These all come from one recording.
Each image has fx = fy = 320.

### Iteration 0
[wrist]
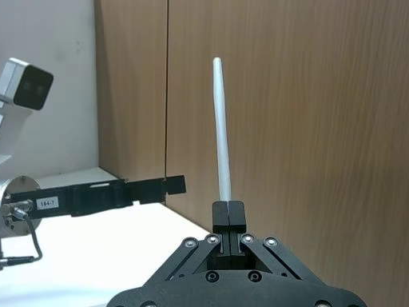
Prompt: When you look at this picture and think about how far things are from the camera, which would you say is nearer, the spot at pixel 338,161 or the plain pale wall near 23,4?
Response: The spot at pixel 338,161.


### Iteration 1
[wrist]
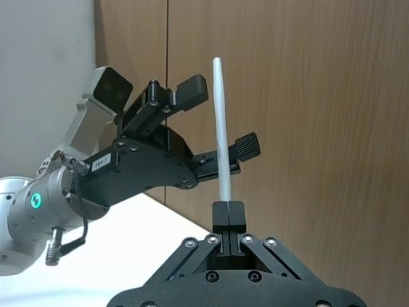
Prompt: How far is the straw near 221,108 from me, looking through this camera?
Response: 191 millimetres.

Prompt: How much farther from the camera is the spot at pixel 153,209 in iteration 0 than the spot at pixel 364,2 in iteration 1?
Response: 378 millimetres.

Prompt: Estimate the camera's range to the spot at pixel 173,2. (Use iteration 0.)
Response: 627 millimetres.

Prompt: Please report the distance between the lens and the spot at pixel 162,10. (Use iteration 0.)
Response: 658 millimetres.

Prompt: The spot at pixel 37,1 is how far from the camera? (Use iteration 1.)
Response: 789 millimetres.

